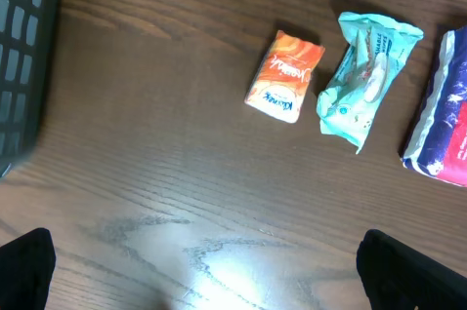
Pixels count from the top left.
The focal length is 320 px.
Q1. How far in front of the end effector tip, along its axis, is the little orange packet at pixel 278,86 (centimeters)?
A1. 20.5 cm

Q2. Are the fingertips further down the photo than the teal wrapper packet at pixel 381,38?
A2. yes

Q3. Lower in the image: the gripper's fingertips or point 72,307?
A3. point 72,307

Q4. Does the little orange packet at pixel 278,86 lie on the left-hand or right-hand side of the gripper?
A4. right

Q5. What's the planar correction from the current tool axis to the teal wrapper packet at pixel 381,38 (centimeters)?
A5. 15.2 cm right; 2.8 cm up

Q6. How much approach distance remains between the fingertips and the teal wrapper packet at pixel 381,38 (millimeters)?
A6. 210 mm

